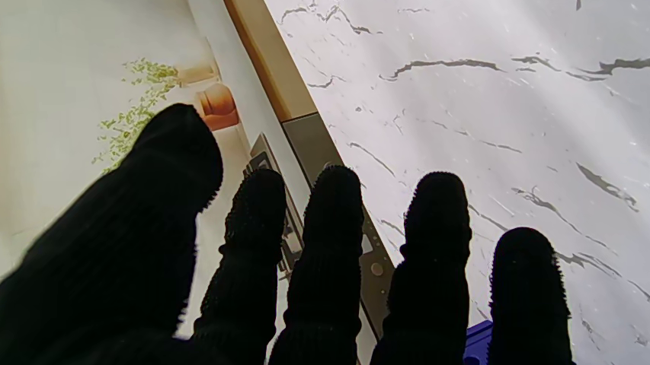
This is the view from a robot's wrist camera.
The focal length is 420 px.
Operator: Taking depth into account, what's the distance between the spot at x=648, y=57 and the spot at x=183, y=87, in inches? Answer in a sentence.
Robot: The vector from the spot at x=648, y=57 to the spot at x=183, y=87 has a length of 28.7 in.
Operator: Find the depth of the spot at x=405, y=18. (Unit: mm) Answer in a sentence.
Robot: The spot at x=405, y=18 is at a depth of 246 mm.
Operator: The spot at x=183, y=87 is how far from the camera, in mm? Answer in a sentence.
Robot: Relative to the camera, the spot at x=183, y=87 sits at a depth of 749 mm.
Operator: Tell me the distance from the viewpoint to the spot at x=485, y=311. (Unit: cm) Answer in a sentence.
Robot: The spot at x=485, y=311 is at a depth of 28.3 cm.
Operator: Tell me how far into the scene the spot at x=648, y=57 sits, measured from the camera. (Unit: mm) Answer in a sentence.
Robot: Along the camera's viewing axis, the spot at x=648, y=57 is 126 mm out.
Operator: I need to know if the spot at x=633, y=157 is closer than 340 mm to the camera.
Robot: yes
